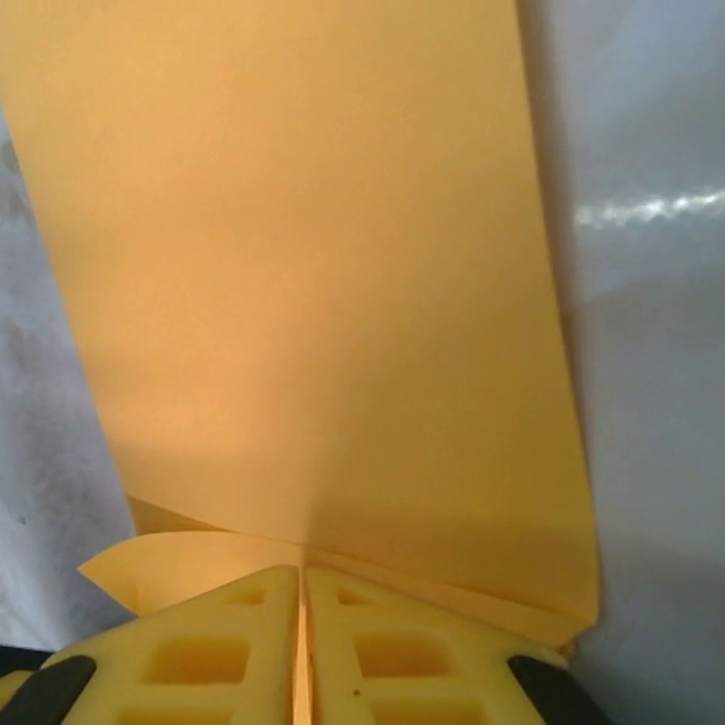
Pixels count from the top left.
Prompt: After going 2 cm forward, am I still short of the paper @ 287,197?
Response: no

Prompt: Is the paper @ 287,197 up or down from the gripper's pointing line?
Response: up

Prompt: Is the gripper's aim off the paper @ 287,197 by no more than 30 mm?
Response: no

